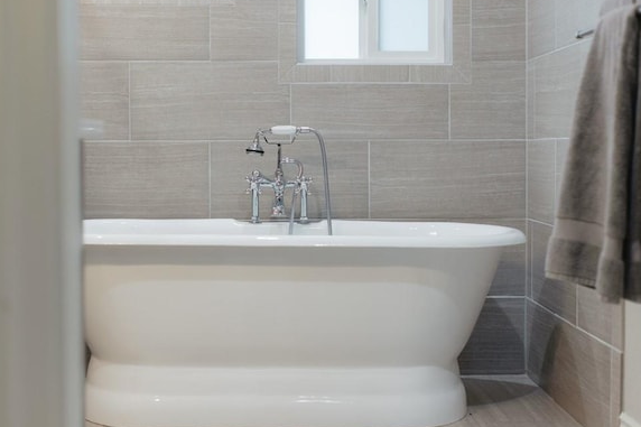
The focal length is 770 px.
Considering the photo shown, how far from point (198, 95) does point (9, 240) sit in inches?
118

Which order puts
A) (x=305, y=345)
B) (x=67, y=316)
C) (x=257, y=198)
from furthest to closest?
(x=257, y=198)
(x=305, y=345)
(x=67, y=316)

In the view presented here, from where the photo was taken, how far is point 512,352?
3244 millimetres

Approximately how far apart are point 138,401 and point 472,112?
175 cm

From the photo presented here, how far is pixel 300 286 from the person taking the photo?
2.47m

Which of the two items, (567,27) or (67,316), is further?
(567,27)

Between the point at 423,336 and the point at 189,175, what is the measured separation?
1219 millimetres

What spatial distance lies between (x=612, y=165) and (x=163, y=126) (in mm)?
1932

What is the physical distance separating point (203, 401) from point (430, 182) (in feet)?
4.29

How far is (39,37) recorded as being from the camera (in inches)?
9.1

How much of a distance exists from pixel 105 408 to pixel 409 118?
164cm

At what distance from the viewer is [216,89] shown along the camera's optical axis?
3157 millimetres

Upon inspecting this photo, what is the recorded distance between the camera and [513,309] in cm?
323

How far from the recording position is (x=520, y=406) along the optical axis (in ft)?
9.25

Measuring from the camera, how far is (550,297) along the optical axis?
2931mm

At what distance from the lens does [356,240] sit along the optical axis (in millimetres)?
2398

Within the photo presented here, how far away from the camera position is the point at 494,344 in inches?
127

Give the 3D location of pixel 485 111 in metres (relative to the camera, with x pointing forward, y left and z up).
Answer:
(3.21, -0.69, 0.43)

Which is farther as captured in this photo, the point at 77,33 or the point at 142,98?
the point at 142,98

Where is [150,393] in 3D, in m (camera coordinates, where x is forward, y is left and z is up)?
(2.57, 0.57, -0.60)

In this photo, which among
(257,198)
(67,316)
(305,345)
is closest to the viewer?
(67,316)

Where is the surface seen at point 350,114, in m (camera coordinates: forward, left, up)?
(3.18, -0.12, 0.41)

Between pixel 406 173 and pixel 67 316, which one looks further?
pixel 406 173
